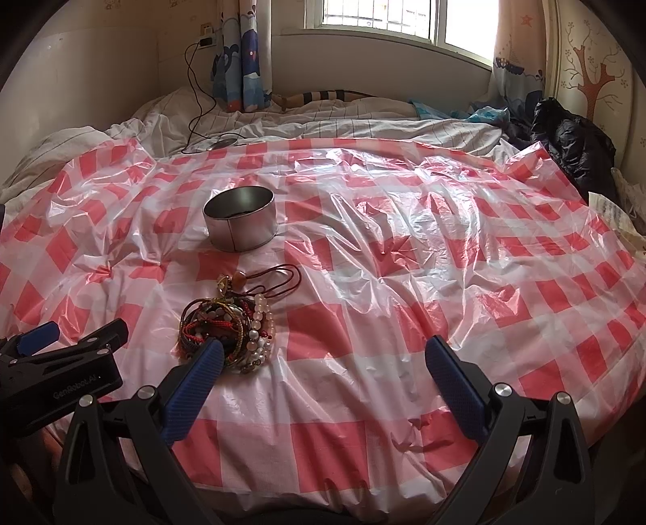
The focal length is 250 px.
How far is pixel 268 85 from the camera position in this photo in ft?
2.655

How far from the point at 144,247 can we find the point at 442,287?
0.415m

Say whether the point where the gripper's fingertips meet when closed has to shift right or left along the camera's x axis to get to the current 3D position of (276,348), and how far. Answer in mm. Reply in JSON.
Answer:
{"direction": "left", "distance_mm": 42}

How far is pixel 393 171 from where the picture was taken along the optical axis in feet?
1.651

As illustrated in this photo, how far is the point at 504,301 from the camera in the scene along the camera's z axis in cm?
22.4

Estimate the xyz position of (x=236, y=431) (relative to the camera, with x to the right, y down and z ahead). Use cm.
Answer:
(-6.3, 11.6, 14.4)

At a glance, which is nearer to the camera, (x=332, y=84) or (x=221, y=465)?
(x=221, y=465)

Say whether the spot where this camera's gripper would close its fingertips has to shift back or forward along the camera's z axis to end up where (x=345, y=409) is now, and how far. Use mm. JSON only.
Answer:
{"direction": "forward", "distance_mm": 34}

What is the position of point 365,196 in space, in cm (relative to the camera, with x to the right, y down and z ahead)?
(6.9, -12.4, 39.6)

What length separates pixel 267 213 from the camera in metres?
0.300

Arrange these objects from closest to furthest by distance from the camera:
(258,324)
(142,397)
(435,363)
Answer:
(142,397), (435,363), (258,324)

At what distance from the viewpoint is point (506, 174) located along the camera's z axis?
0.558m

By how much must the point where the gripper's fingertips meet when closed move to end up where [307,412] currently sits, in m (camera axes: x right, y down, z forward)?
(-0.014, 0.067, 0.032)

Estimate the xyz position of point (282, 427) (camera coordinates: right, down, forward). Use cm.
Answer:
(-3.0, 11.2, 15.1)

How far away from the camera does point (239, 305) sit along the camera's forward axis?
0.217m

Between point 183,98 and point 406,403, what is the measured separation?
1104 millimetres

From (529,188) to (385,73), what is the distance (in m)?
0.851

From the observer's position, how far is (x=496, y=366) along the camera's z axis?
0.172 meters

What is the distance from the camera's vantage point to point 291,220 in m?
0.357

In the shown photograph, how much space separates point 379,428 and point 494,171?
0.751 m

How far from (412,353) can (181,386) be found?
181mm

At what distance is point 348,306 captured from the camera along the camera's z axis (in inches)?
9.20

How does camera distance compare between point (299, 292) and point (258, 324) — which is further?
point (299, 292)

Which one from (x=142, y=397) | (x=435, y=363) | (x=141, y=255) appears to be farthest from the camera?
(x=141, y=255)

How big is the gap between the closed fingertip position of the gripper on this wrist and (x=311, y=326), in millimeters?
90

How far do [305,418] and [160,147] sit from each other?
88.4 cm
